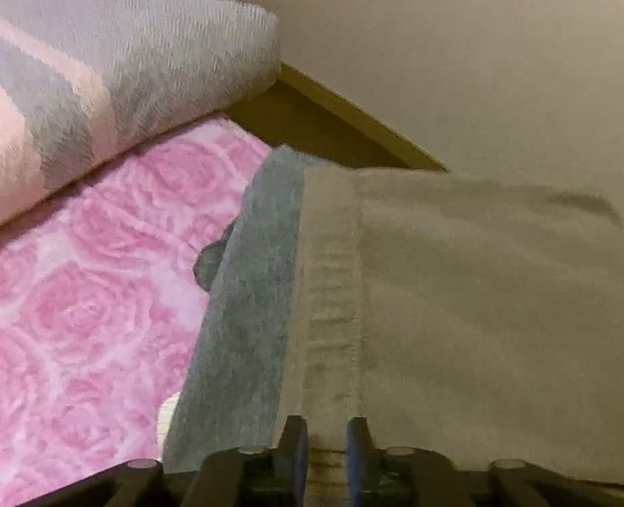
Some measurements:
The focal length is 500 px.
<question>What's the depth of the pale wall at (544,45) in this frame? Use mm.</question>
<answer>roughly 1097 mm</answer>
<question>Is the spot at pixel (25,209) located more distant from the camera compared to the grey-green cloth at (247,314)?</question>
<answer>yes</answer>
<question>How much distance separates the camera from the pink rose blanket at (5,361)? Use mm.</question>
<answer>roughly 421 mm</answer>
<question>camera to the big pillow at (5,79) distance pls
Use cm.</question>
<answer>roughly 53.8 cm</answer>
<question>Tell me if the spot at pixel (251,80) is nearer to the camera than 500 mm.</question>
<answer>no</answer>
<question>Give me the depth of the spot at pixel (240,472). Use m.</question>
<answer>roughly 0.091 m</answer>
